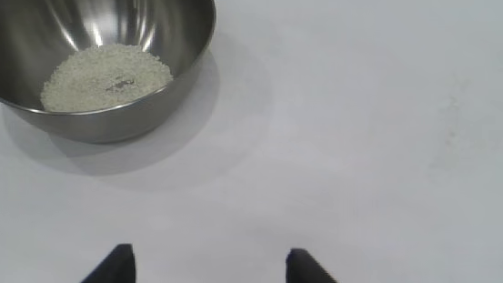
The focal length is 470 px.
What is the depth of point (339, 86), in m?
0.338
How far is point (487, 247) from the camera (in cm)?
26.7
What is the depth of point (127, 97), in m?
0.326
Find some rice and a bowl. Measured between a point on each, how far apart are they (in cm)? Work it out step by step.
Rice: pixel (112, 75), depth ~ 33.9 cm
Bowl: pixel (73, 0), depth ~ 34.4 cm
Offset across the image ~ 6.2 cm
Depth offset = 34.4 - 33.9 = 0.5 cm
Straight-line distance = sqrt(offset across the image**2 + depth offset**2) = sqrt(6.2**2 + 0.5**2) = 6.2 cm
